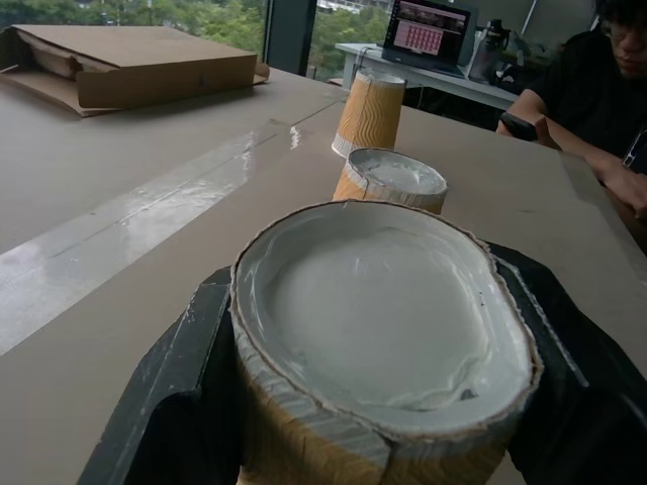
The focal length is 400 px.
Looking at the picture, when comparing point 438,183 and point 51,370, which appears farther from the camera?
point 438,183

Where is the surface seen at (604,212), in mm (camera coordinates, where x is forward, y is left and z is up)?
(437, -310, 35)

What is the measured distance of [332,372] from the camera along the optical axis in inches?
2.44

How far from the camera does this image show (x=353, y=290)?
75mm

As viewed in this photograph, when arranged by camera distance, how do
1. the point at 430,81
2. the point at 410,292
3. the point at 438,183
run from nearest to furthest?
1. the point at 410,292
2. the point at 438,183
3. the point at 430,81

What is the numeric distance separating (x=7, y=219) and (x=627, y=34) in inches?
43.62

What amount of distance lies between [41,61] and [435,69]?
108.3cm

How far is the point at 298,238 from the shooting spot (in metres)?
0.082

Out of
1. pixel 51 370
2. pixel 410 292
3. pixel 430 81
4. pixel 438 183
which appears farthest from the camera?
pixel 430 81

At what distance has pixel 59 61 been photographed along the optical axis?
15.58 inches

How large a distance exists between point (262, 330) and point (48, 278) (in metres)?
0.192

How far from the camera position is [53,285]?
0.200 meters

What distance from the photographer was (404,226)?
8.8 cm

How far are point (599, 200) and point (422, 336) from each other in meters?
0.510

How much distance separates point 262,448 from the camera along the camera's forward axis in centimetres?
6.4

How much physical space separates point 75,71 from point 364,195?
369 millimetres

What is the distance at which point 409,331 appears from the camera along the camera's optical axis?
0.069m

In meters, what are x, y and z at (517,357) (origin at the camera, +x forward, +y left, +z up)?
(0.061, -0.030, -0.017)

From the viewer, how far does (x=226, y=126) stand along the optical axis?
1.405ft

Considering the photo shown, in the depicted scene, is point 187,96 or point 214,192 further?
point 187,96

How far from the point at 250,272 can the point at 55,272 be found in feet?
0.612

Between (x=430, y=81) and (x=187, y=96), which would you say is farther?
(x=430, y=81)

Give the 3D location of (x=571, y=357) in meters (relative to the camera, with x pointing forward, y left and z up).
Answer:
(0.058, -0.036, -0.017)
